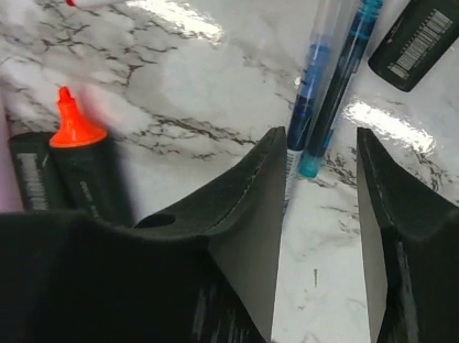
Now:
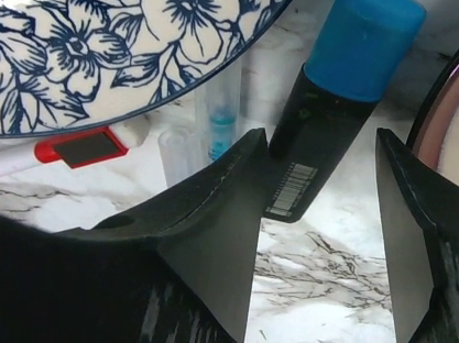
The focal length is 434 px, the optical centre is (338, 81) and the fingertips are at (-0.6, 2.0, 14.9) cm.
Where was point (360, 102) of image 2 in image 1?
out of view
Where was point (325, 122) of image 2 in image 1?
out of view
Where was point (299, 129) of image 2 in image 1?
out of view
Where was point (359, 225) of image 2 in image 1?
[457, 129]
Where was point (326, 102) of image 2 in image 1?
out of view
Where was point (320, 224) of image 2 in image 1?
[422, 119]
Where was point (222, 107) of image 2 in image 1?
out of view
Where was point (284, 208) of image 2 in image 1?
[405, 67]
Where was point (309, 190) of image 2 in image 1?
[436, 48]
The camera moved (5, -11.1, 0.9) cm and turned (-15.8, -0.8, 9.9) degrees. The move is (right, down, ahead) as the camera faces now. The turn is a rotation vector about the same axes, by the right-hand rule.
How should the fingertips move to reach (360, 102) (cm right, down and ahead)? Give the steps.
Same point in image 1: out of view, so can't triangulate
Depth: about 13.4 cm
Right of the camera = (x - centre x) * depth / focal length = (360 - 338) * 13.4 / 434 = 0.7 cm
Down from the camera = (y - centre y) * depth / focal length = (102 - 81) * 13.4 / 434 = 0.6 cm
From the fingertips = (right, down, depth) - fingertips = (0.7, 0.6, 13.4) - (-0.6, 2.0, 14.9) = (1.3, -1.4, -1.5) cm
Would closing now pinch that exact spot? no
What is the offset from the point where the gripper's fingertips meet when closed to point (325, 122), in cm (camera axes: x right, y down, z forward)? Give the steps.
Same point in image 1: out of view, so can't triangulate
Depth: about 13.8 cm
Right of the camera = (x - centre x) * depth / focal length = (325 - 338) * 13.8 / 434 = -0.4 cm
Down from the camera = (y - centre y) * depth / focal length = (122 - 81) * 13.8 / 434 = 1.3 cm
From the fingertips = (right, down, depth) - fingertips = (-0.4, 1.3, 13.8) - (-0.6, 2.0, 14.9) = (0.2, -0.7, -1.1) cm
Would closing now pinch that exact spot? maybe
